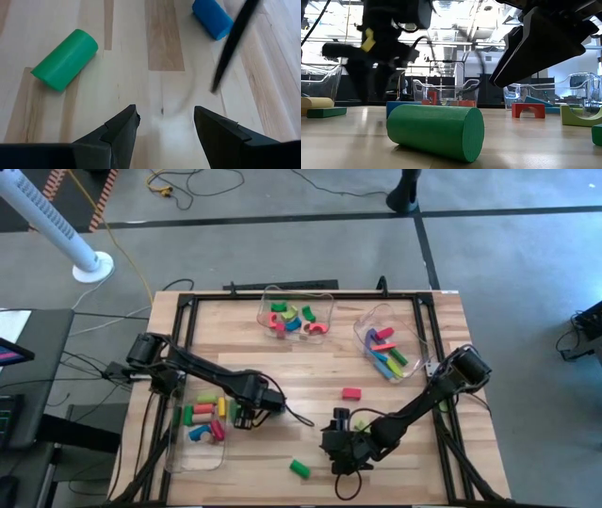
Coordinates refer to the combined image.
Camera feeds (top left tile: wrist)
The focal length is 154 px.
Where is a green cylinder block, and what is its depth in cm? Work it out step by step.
Location: (65, 59)
Opposite edges: (45, 83), (88, 34)
Size in the image = √((88 − 45)² + (83 − 34)²) = 65 px
Physical size ≈ 6.2 cm
Distance from the camera = focal length × physical size ÷ size in the image = 154 × 6.2 ÷ 65 = 14.7 cm
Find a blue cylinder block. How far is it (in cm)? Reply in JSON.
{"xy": [212, 17], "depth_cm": 20.4}
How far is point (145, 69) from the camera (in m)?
0.181
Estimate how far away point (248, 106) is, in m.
0.187
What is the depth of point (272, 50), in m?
0.232
